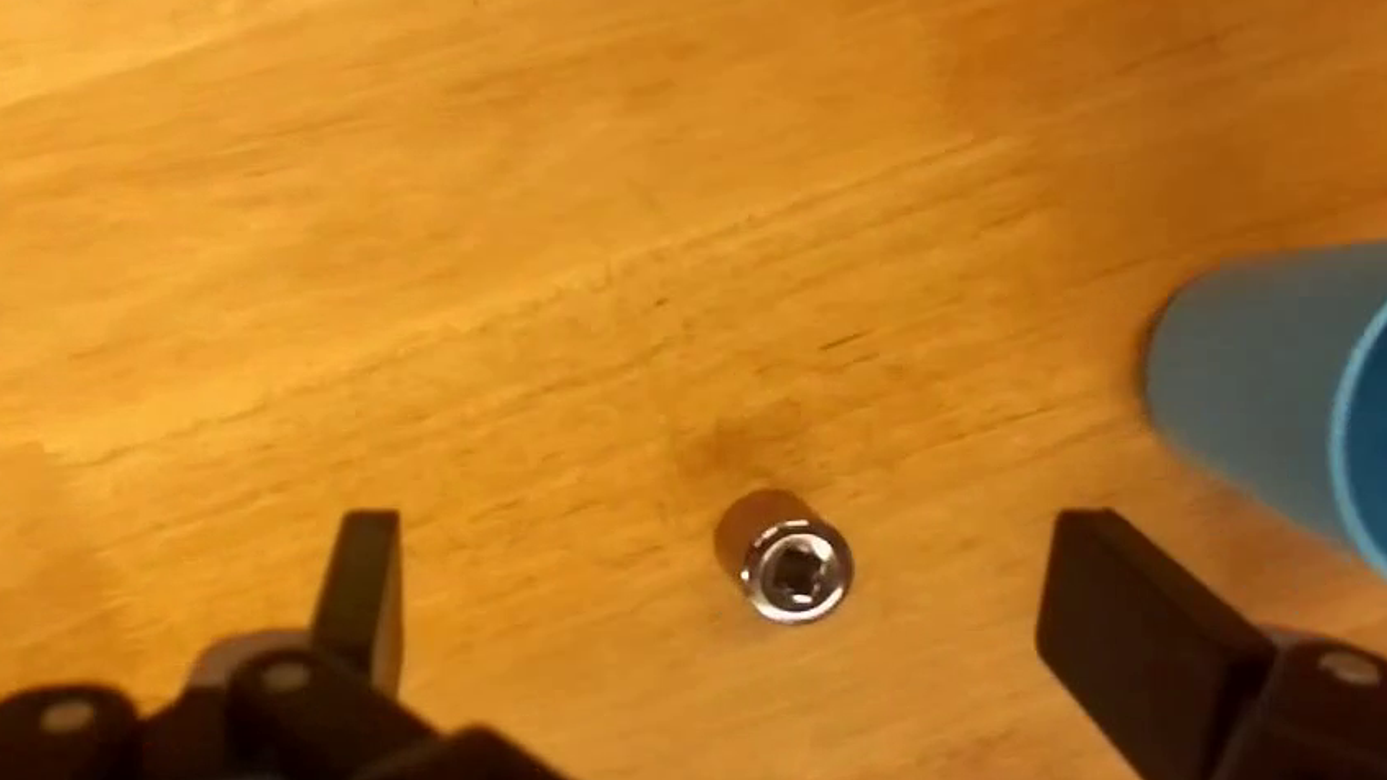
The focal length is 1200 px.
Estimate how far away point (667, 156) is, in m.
0.289
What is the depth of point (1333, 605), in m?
0.317
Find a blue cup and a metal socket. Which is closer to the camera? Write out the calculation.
Blue cup: pixel (1353, 362), depth ≈ 22.1 cm
Metal socket: pixel (785, 559), depth ≈ 27.5 cm
Compare the depths: 22.1 < 27.5
Closer: blue cup
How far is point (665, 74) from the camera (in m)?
0.285
